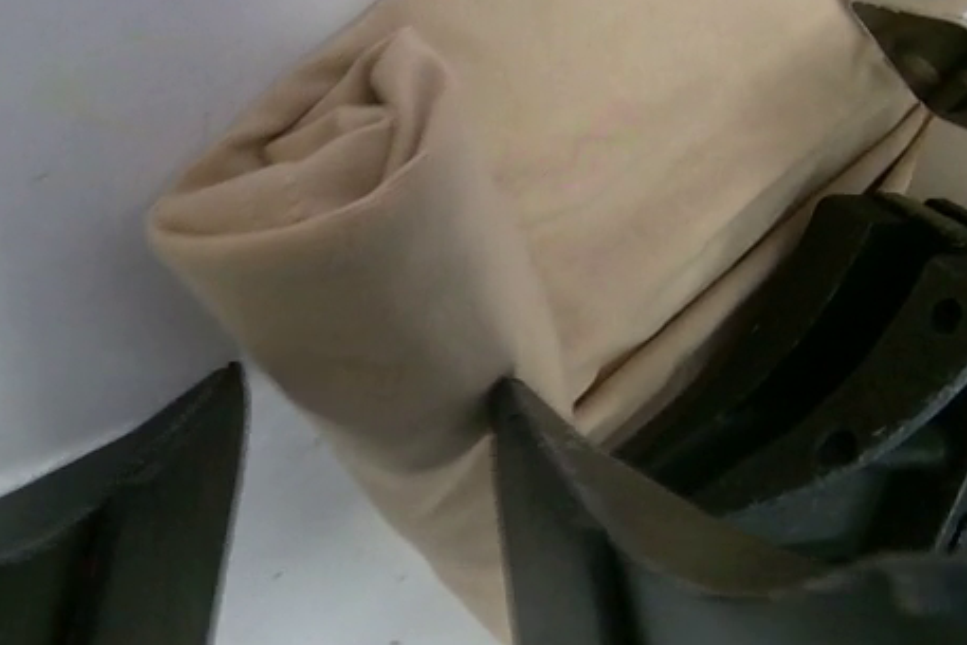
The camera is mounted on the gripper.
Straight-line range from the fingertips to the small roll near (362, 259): 3.3 centimetres.
